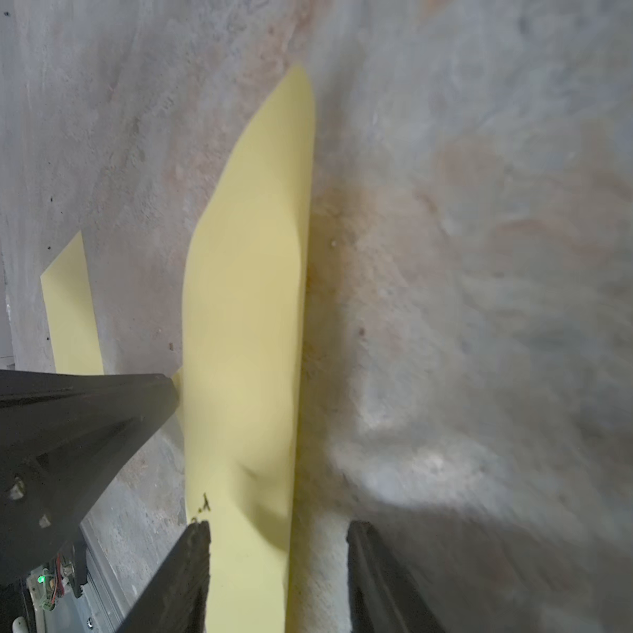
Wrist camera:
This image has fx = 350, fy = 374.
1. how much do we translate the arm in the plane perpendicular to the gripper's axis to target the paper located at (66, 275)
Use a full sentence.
Getting the TCP in line with the paper located at (66, 275) takes 0.171 meters left and 0.001 meters up.
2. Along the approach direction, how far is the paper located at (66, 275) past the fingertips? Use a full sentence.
Ignoring sideways offset, the paper located at (66, 275) is ahead of the fingertips along the approach axis by 0.209 meters.
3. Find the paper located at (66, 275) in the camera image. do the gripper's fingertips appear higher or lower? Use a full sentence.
The gripper's fingertips are lower in the camera image.
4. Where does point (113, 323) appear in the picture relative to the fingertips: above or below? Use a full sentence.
Point (113, 323) appears above the fingertips in the picture.
